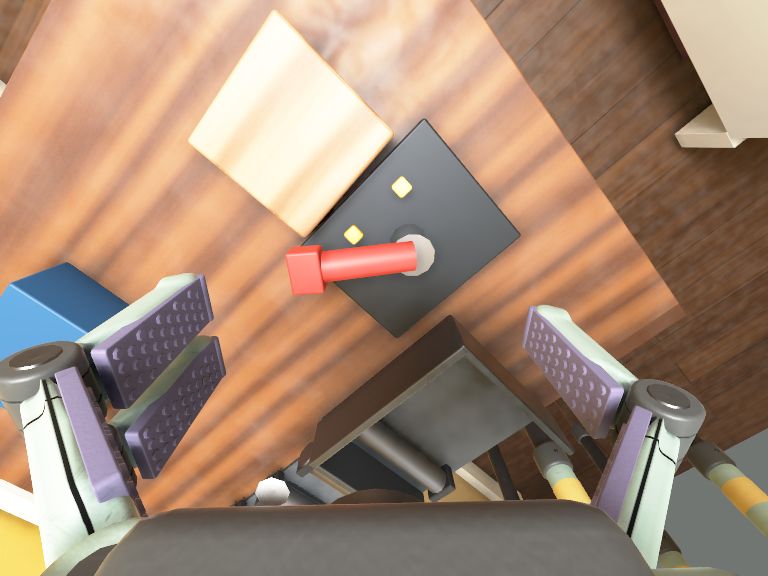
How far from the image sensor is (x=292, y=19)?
22.3 centimetres

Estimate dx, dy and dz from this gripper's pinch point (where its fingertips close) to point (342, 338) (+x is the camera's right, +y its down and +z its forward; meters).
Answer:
(-0.035, 0.033, 0.189)

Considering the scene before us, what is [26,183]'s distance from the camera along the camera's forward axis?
26.1 centimetres

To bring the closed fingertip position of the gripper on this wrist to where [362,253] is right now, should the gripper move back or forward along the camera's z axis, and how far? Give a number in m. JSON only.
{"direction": "forward", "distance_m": 0.096}

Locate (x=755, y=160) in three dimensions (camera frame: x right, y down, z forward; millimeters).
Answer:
(1137, -390, 1024)

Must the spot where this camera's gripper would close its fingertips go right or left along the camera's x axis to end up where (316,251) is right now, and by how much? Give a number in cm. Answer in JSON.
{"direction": "left", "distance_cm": 3.9}

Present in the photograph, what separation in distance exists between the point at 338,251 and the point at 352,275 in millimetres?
19

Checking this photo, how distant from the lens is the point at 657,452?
0.071m

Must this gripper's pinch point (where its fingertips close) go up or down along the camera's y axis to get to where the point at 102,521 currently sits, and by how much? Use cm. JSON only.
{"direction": "down", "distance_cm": 1.8}

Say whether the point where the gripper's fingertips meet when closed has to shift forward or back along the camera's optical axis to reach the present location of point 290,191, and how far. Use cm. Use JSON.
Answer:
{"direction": "forward", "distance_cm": 10.5}

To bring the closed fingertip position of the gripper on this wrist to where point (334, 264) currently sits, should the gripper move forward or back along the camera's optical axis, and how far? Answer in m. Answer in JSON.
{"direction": "forward", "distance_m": 0.092}

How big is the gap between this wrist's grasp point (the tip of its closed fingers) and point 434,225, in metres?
0.156

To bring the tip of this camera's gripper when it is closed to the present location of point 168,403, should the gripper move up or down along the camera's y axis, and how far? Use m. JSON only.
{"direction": "down", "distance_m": 0.020}

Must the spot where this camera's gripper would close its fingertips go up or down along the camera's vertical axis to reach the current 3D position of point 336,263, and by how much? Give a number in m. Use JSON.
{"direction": "up", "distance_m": 0.031}

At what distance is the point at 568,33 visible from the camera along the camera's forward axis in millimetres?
890

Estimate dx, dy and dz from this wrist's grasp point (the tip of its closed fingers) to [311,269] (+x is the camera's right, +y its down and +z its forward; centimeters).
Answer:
(-4.3, -2.7, 8.8)

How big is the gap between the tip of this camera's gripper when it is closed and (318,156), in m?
0.148

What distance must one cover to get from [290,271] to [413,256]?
0.274ft

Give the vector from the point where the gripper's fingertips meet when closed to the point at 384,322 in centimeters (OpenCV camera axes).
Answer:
(0.5, 1.6, 16.9)

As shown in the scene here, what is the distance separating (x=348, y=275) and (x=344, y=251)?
0.054 ft
